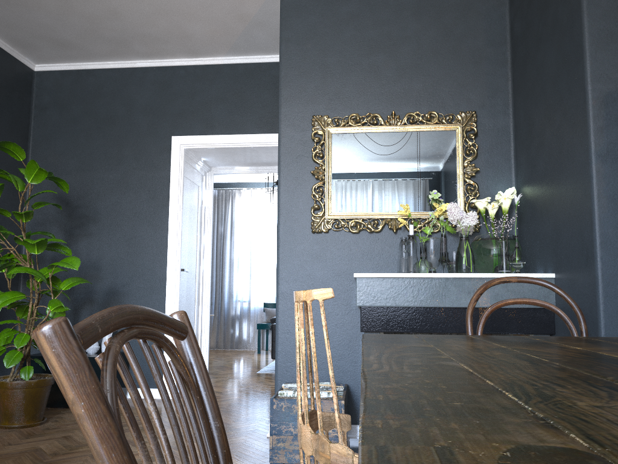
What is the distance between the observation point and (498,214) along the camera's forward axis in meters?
3.32

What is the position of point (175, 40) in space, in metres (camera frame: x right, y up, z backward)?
(-1.13, 1.69, -4.51)

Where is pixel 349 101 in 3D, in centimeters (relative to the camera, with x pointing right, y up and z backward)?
(27, 91, -350)

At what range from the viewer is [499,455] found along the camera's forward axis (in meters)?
0.35

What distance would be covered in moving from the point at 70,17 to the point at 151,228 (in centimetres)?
178

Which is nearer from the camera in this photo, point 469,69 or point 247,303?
point 469,69

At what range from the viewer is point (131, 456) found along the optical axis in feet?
1.43

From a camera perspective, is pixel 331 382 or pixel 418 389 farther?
pixel 331 382

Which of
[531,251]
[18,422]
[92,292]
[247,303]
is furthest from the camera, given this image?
[247,303]

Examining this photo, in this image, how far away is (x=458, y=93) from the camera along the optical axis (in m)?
3.43

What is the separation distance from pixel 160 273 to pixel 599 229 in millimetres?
3527

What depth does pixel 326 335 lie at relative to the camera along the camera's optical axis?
3.46ft

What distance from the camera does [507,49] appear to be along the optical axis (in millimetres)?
3431

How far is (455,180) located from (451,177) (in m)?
0.03

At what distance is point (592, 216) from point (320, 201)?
1.63 m

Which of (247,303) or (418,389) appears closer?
(418,389)

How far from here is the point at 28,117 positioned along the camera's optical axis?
491cm

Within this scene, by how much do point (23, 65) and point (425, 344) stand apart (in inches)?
195

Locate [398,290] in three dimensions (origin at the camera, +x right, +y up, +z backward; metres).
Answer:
(0.46, -0.26, -2.73)

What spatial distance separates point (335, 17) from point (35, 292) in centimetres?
272

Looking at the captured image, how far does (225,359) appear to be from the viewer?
7.62 meters

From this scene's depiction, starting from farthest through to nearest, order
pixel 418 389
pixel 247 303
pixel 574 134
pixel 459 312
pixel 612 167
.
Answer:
pixel 247 303, pixel 459 312, pixel 574 134, pixel 612 167, pixel 418 389

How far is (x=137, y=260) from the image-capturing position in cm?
471
